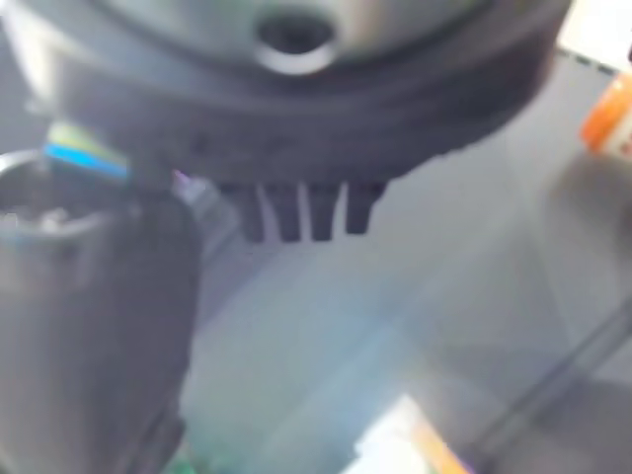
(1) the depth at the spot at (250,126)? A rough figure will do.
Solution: About 6 cm.
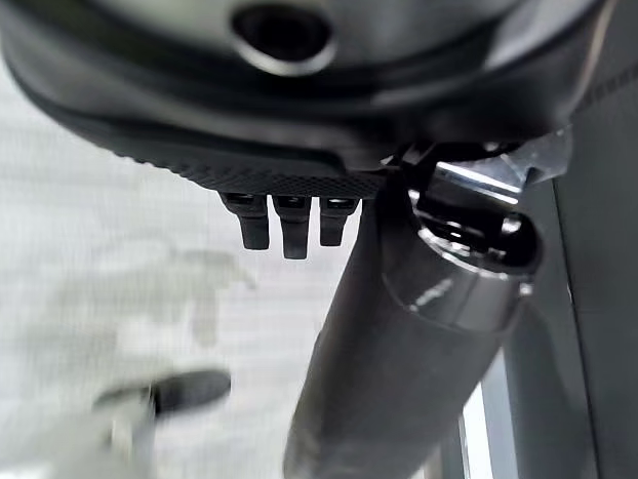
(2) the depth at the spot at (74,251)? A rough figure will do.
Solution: About 51 cm.
